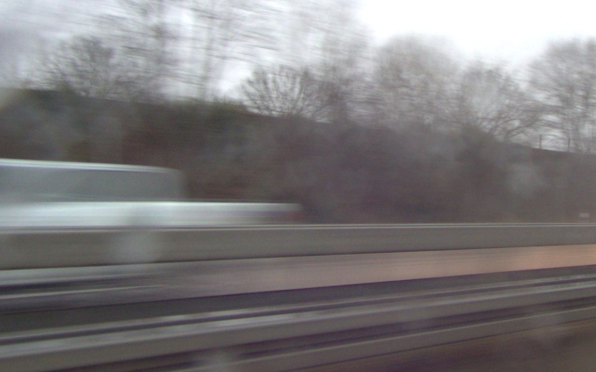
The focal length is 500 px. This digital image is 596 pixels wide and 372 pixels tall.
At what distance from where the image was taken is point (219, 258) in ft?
9.94

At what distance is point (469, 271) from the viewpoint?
13.7 feet

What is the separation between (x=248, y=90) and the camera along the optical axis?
25181 millimetres

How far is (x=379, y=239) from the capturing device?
3.50 m

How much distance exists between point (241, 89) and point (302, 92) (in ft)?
10.9

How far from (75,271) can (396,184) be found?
21958mm

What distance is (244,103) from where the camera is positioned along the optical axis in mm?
24935

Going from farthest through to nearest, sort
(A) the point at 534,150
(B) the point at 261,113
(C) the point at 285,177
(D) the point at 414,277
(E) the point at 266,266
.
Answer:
1. (A) the point at 534,150
2. (B) the point at 261,113
3. (C) the point at 285,177
4. (D) the point at 414,277
5. (E) the point at 266,266

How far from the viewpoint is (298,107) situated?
87.6 ft

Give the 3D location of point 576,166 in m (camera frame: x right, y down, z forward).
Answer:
(18.46, -1.28, 30.78)

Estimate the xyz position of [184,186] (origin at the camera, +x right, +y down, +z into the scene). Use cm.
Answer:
(-155, 2, 730)

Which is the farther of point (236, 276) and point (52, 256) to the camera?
point (236, 276)

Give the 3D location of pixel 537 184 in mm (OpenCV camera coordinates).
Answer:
(15453, -108, 30319)

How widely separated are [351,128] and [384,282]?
927 inches

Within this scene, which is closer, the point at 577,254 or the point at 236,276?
the point at 236,276

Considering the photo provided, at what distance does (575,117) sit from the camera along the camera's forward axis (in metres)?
31.6

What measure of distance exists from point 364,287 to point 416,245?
0.76 m

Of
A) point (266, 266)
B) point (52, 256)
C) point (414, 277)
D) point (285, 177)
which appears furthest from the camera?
point (285, 177)

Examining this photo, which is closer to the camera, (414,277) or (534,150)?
(414,277)

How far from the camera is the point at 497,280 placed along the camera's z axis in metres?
4.27

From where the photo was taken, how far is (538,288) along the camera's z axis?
3.90 meters

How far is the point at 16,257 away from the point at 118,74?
19.9 m

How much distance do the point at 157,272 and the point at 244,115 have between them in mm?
22485
